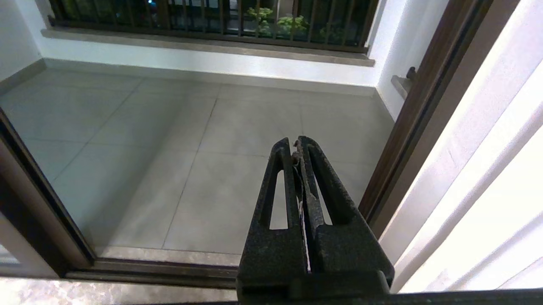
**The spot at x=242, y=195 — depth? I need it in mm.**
around 1219 mm

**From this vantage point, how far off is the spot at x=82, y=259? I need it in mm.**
around 987 mm

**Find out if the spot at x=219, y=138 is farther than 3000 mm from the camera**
no

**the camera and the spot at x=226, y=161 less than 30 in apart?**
no

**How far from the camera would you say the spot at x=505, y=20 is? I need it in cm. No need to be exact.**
around 38 cm

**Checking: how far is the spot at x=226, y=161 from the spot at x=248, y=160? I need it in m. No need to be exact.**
around 0.11 m

